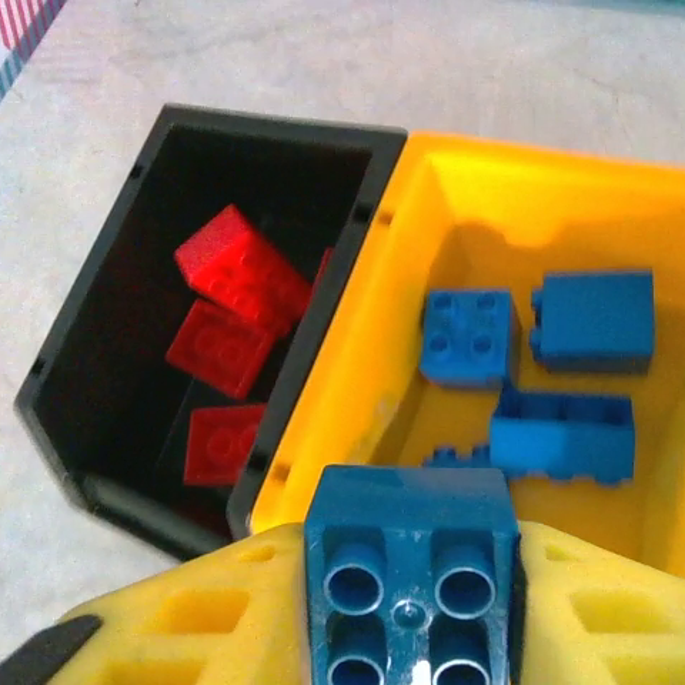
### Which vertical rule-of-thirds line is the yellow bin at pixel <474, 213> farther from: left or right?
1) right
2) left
2

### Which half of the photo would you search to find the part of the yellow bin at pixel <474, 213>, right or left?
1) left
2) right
2

